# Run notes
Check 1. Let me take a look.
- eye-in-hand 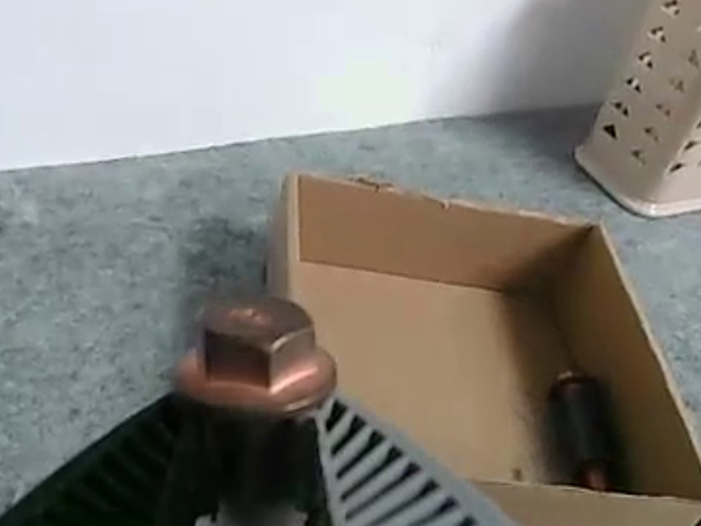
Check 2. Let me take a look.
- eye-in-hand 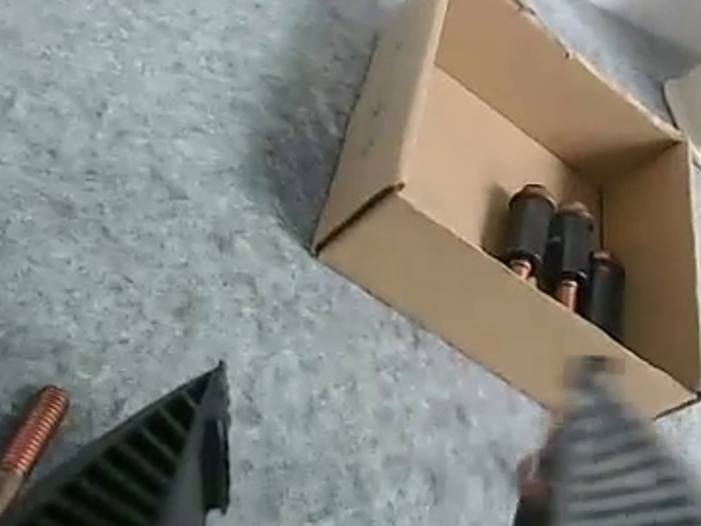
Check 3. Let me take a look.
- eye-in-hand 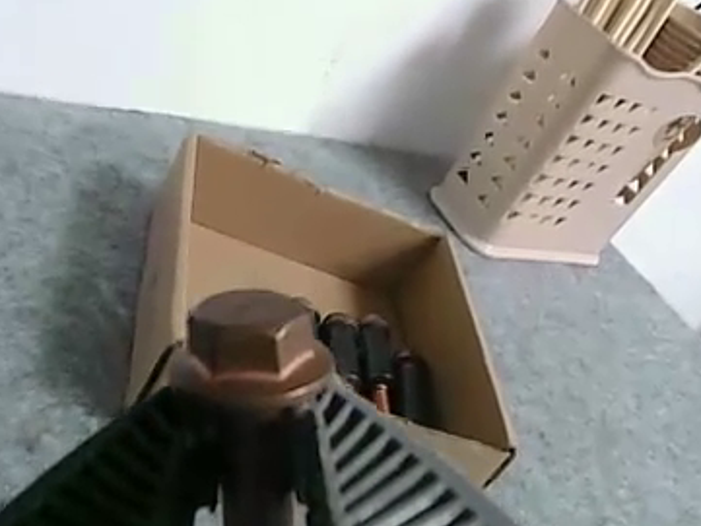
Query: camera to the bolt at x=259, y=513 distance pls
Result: 11.4 centimetres
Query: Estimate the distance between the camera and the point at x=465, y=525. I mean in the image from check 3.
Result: 9.2 centimetres
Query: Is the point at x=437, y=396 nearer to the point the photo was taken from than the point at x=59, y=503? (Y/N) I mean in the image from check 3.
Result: N
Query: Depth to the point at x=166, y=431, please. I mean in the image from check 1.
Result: 11.4 centimetres
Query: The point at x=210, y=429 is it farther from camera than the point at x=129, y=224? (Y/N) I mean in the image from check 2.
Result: N
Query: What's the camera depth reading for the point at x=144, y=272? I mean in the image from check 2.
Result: 27.5 centimetres
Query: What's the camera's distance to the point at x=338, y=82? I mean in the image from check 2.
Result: 38.2 centimetres
